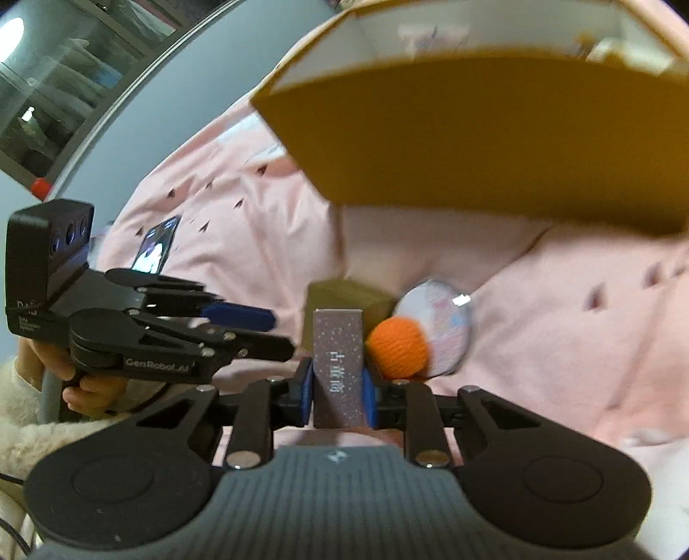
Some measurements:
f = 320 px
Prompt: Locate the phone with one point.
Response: x=156, y=250

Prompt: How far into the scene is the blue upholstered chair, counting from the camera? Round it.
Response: not visible

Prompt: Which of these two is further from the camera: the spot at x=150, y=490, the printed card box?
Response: the printed card box

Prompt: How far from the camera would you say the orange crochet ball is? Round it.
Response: 20 centimeters

